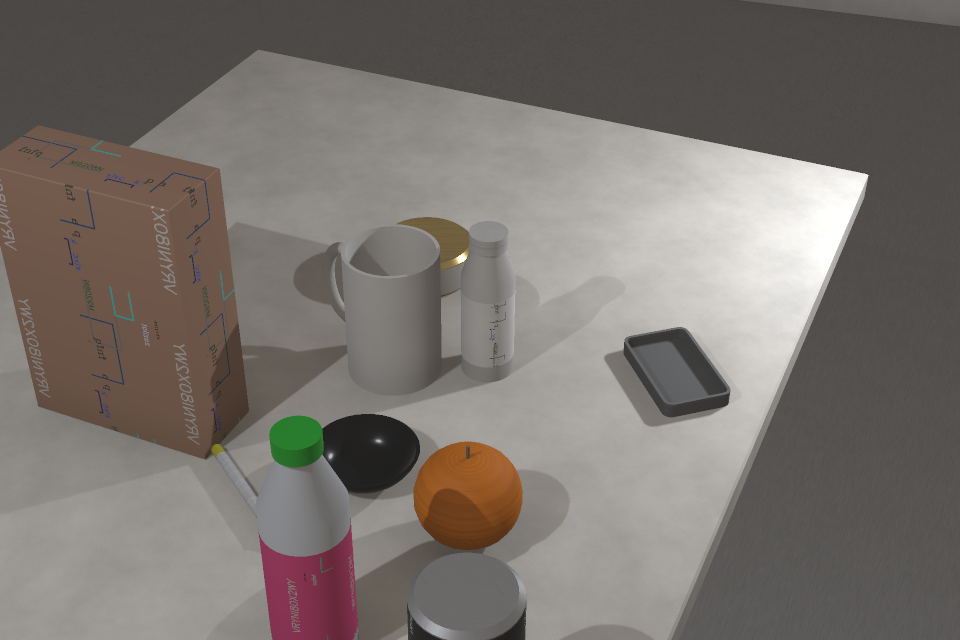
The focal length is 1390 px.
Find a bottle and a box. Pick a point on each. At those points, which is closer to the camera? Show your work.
Bottle: at (487, 304), depth ≈ 106.2 cm
Box: at (123, 288), depth ≈ 96.2 cm
Compare the depths: 96.2 < 106.2
Answer: box
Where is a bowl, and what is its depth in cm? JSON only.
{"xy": [370, 451], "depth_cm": 103.3}
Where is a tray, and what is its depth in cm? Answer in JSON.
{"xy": [676, 372], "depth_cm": 111.3}
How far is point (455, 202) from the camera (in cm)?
133.1
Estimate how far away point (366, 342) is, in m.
1.068
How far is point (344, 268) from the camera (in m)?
1.048
